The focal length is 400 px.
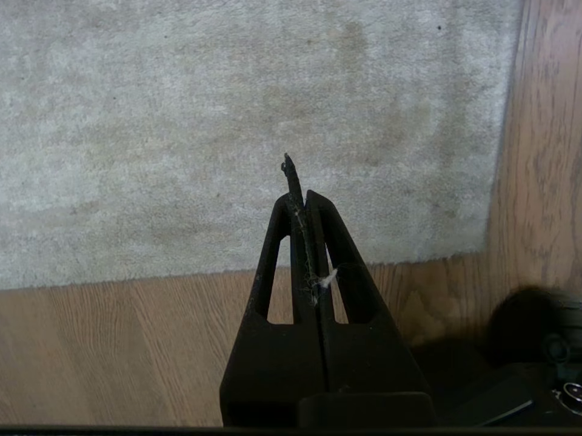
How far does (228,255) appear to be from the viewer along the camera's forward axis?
0.522 metres

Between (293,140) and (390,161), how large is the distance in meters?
0.118

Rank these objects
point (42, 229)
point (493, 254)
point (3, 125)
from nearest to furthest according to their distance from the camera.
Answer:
point (3, 125)
point (42, 229)
point (493, 254)

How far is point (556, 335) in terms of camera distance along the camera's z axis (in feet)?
1.517

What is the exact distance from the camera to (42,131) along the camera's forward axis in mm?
455

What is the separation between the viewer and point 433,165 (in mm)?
476

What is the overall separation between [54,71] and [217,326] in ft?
1.287

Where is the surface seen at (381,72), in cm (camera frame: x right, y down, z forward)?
(9.8, -15.9, 44.0)

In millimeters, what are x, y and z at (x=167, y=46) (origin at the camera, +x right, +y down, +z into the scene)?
(-135, -187, 423)

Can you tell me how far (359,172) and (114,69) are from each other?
1.000ft

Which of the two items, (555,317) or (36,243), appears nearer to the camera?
(555,317)

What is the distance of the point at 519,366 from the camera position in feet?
1.279

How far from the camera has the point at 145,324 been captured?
57.8 centimetres

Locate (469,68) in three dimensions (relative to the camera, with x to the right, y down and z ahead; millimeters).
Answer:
(193, -162, 438)

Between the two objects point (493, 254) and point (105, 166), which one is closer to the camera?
point (105, 166)

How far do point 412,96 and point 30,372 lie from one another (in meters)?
0.705

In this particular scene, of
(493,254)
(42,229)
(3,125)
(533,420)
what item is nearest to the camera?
(533,420)

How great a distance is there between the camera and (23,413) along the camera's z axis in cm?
64.8

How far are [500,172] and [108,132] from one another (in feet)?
1.568

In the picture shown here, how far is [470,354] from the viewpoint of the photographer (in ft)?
1.765

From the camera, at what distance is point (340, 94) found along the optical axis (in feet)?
1.467

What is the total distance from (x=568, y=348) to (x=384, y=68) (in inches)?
14.54
